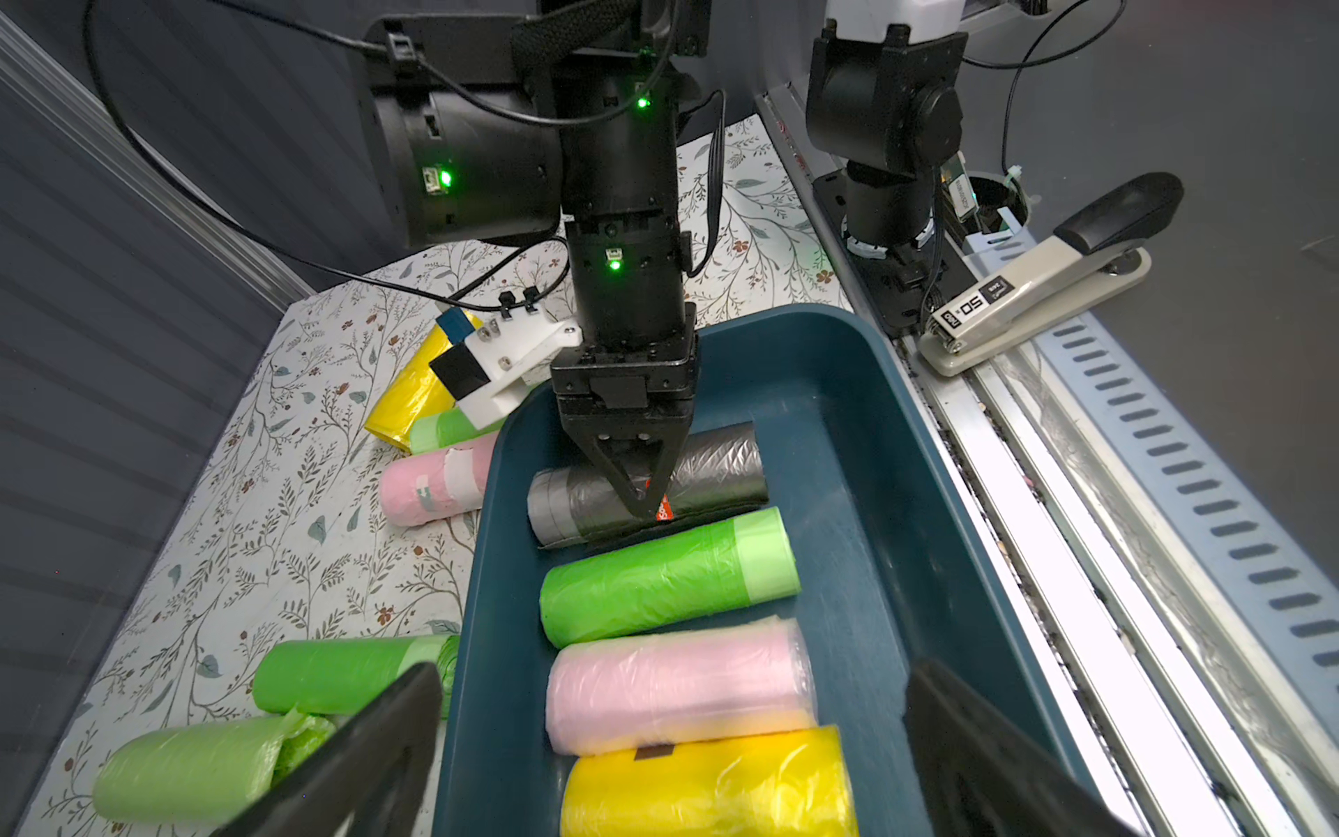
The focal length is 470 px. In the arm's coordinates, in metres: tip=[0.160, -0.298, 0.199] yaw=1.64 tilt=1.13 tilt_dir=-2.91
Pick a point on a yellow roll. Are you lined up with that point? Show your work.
Yellow roll: at (760, 786)
Where the gripper would land, going straight down: (776, 735)
Gap right in the image ≈ -0.007 m
Gap up in the image ≈ -0.018 m
Image right, in the arm's axes = (cos(yaw), sin(yaw)) = (cos(1.64), sin(1.64)) = (-0.069, 0.998)
Image up, in the arm's axes = (-sin(yaw), cos(yaw)) = (-0.998, -0.069)
Move = gap right × image right + gap up × image up = -0.007 × (-0.069, 0.998) + (-0.018) × (-0.998, -0.069) = (0.018, -0.006) m
Target = tip + move = (0.160, -0.298) + (0.018, -0.006) = (0.178, -0.304) m
Distance to move = √(0.018² + (-0.006)²) = 0.019 m
Lined up (within 0.02 m)? 0.019 < 0.02, so yes
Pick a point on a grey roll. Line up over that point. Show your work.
Grey roll: at (579, 513)
Where the gripper would land, going straight down: (776, 735)
Gap right in the image ≈ -0.101 m
Gap up in the image ≈ 0.107 m
Image right, in the arm's axes = (cos(yaw), sin(yaw)) = (cos(1.64), sin(1.64)) = (-0.069, 0.998)
Image up, in the arm's axes = (-sin(yaw), cos(yaw)) = (-0.998, -0.069)
Move = gap right × image right + gap up × image up = -0.101 × (-0.069, 0.998) + 0.107 × (-0.998, -0.069) = (-0.100, -0.108) m
Target = tip + move = (0.160, -0.298) + (-0.100, -0.108) = (0.060, -0.406) m
Distance to move = √((-0.100)² + (-0.108)²) = 0.147 m
Lined up to begin with (within 0.02 m)? 0.147 ≥ 0.02, so no
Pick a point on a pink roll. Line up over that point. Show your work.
Pink roll: at (681, 687)
Where the gripper would land, going straight down: (776, 735)
Gap right in the image ≈ -0.039 m
Gap up in the image ≈ 0.018 m
Image right, in the arm's axes = (cos(yaw), sin(yaw)) = (cos(1.64), sin(1.64)) = (-0.069, 0.998)
Image up, in the arm's axes = (-sin(yaw), cos(yaw)) = (-0.998, -0.069)
Move = gap right × image right + gap up × image up = -0.039 × (-0.069, 0.998) + 0.018 × (-0.998, -0.069) = (-0.015, -0.040) m
Target = tip + move = (0.160, -0.298) + (-0.015, -0.040) = (0.145, -0.338) m
Distance to move = √((-0.015)² + (-0.040)²) = 0.043 m
Lined up to begin with (within 0.02 m)? 0.043 ≥ 0.02, so no
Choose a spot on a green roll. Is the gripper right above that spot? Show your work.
Green roll: at (718, 568)
Where the gripper would land, going straight down: (776, 735)
Gap right in the image ≈ -0.020 m
Gap up in the image ≈ 0.070 m
Image right, in the arm's axes = (cos(yaw), sin(yaw)) = (cos(1.64), sin(1.64)) = (-0.069, 0.998)
Image up, in the arm's axes = (-sin(yaw), cos(yaw)) = (-0.998, -0.069)
Move = gap right × image right + gap up × image up = -0.020 × (-0.069, 0.998) + 0.070 × (-0.998, -0.069) = (-0.068, -0.025) m
Target = tip + move = (0.160, -0.298) + (-0.068, -0.025) = (0.092, -0.323) m
Distance to move = √((-0.068)² + (-0.025)²) = 0.072 m
Lined up (within 0.02 m)? 0.072 ≥ 0.02, so no
